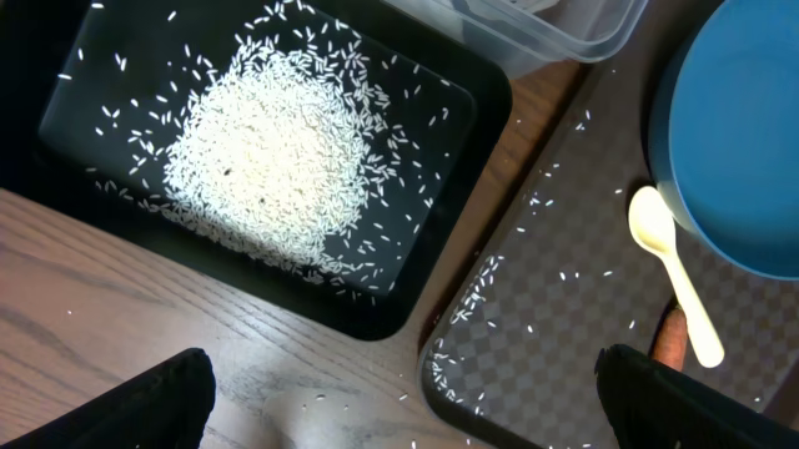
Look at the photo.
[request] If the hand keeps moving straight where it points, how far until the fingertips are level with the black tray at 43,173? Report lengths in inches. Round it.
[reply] roughly 7 in
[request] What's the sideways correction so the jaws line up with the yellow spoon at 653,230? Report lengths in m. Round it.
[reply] right 0.18 m
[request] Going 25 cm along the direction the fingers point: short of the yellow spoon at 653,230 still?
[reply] no
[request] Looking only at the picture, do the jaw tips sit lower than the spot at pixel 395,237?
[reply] yes
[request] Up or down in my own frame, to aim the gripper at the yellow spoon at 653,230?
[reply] down
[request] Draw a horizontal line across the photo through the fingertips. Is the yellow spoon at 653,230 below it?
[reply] no
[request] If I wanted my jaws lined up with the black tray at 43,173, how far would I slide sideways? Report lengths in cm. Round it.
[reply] left 22 cm
